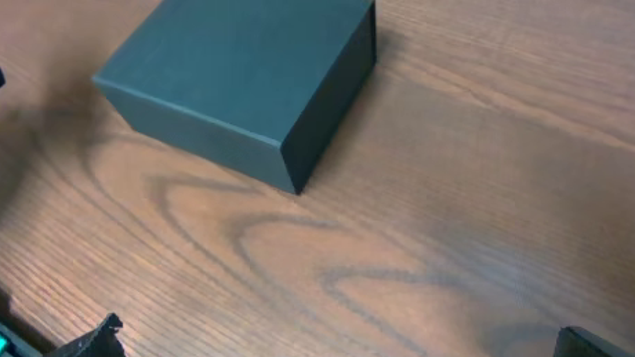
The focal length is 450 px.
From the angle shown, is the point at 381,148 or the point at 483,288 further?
the point at 381,148

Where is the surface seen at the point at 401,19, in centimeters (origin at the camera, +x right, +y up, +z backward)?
(9.6, 18.1, -51.7)

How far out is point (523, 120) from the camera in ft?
1.391

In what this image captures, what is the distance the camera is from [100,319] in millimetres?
380

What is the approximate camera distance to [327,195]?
41.2 cm

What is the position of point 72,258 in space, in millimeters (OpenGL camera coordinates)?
(-225, -74, -414)

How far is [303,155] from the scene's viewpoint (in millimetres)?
387

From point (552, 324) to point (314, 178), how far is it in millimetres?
233

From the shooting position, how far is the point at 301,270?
37.7 cm

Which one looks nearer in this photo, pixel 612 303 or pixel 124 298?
pixel 612 303

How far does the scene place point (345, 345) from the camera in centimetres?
34.0

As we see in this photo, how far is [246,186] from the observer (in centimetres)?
42.8

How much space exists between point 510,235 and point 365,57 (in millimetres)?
218

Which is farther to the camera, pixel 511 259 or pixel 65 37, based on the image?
pixel 65 37

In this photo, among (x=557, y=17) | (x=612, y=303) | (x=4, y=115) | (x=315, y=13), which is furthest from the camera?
(x=4, y=115)

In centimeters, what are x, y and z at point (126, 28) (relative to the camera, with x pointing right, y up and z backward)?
(-23.7, 18.6, -57.4)

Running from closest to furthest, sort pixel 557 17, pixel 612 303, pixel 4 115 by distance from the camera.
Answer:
pixel 612 303, pixel 557 17, pixel 4 115

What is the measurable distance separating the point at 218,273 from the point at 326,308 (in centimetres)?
9.9

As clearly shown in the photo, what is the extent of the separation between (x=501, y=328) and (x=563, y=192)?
136 mm

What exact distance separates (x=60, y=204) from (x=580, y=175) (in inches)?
19.32

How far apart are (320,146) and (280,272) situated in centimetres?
12.1

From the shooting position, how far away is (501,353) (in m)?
0.321

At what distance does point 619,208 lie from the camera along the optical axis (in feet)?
1.198
